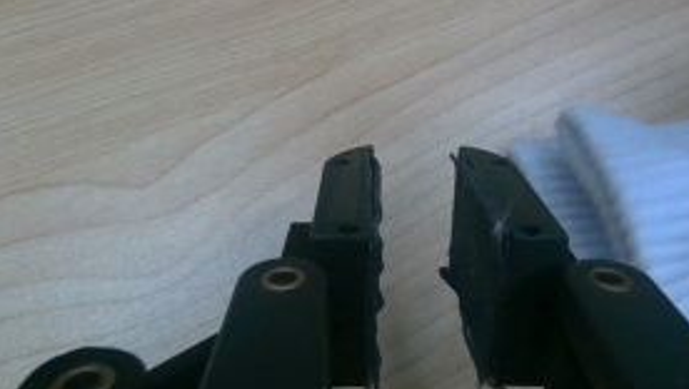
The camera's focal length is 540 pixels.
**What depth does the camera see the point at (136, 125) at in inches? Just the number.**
6.0

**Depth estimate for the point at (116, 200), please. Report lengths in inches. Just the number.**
5.6

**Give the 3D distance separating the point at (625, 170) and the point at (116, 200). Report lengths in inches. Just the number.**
4.7

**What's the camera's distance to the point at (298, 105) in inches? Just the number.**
6.0

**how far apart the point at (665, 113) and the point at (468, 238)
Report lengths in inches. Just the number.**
3.9

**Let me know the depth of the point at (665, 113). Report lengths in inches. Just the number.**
5.8

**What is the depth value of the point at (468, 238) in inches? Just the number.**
3.3

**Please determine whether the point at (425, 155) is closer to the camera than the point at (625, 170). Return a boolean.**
false

